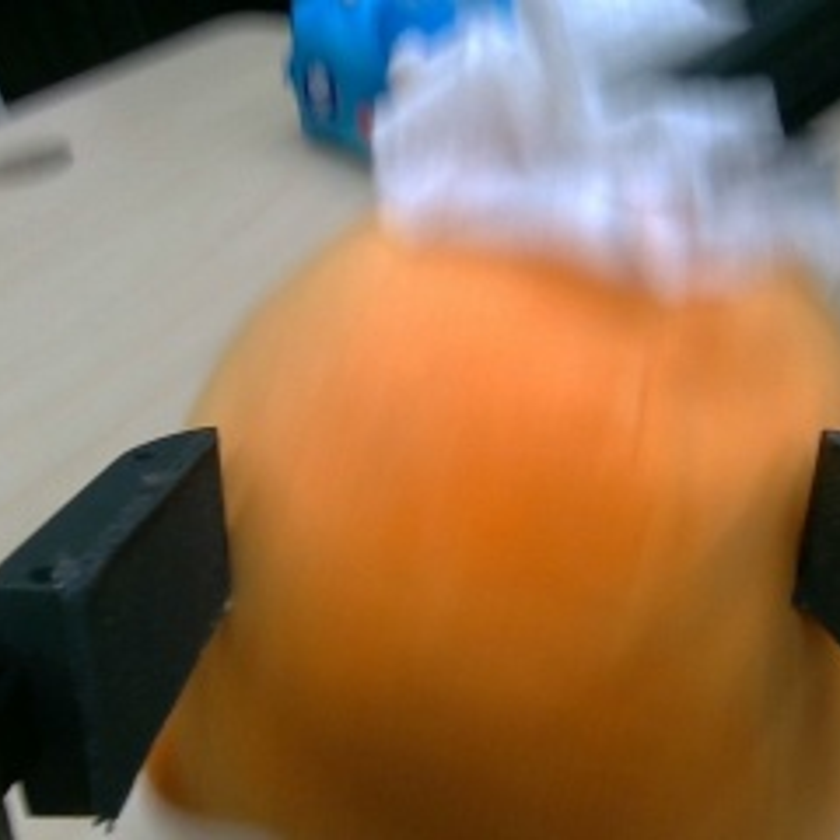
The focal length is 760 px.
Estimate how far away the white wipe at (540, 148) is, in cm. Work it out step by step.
True size ≈ 6.8 cm
Edges: (372, 148), (806, 148)
Size in pixels = 806 - 372 = 434 px
Distance = focal length · true size / size in pixels = 760 · 6.8 / 434 = 11.9 cm
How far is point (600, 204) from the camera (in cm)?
10.7
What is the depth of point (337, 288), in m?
0.096
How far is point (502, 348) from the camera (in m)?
0.099
